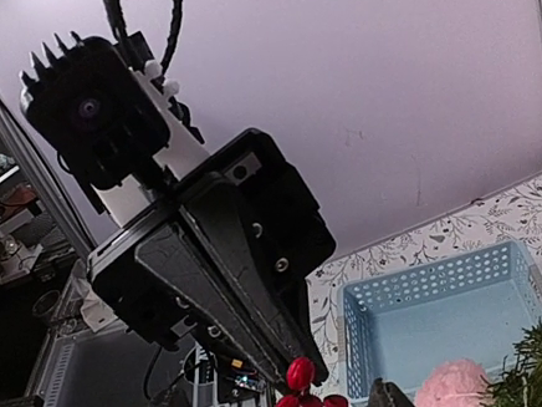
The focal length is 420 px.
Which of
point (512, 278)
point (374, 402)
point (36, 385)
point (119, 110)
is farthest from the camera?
point (36, 385)

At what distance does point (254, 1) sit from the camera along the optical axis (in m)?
0.625

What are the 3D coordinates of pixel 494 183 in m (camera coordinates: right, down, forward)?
(0.486, -0.040, 0.835)

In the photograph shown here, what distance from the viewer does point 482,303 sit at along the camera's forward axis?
0.593 m

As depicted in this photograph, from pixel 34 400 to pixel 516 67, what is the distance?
1.203 meters

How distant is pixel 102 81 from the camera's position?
12.3 cm

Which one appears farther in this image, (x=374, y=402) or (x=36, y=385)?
(x=36, y=385)

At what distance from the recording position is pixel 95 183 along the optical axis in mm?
143

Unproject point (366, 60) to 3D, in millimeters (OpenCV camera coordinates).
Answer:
(164, -245, 687)

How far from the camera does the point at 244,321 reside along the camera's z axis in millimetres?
127

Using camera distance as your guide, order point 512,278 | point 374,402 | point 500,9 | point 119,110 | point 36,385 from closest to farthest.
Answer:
point 374,402, point 119,110, point 512,278, point 500,9, point 36,385

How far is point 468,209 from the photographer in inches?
30.85

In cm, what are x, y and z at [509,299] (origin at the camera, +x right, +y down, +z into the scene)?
(36.9, 15.1, 57.6)

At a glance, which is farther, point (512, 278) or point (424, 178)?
point (424, 178)

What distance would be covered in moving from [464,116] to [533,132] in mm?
193

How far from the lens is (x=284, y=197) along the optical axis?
0.617ft

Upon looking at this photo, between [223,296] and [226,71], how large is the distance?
604mm

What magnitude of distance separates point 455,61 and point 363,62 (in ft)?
0.593

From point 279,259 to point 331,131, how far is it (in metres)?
0.604

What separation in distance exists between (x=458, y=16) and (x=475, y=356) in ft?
1.855

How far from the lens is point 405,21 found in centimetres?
65.7

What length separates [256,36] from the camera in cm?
65.5

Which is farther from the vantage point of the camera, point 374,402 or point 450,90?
point 450,90
